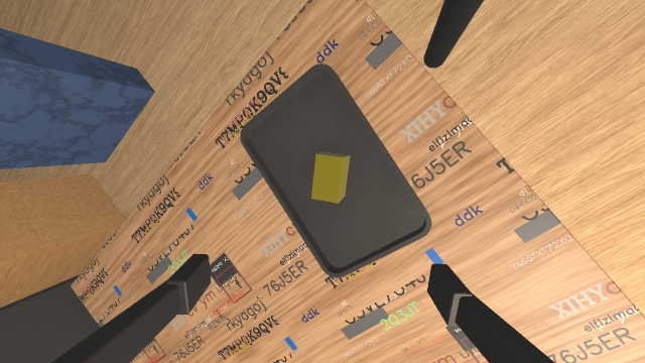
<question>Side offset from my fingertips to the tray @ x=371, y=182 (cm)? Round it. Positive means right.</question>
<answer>8</answer>
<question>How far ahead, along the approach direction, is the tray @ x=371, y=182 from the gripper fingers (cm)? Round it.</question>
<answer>28</answer>
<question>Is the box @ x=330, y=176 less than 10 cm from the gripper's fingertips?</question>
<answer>No.</answer>
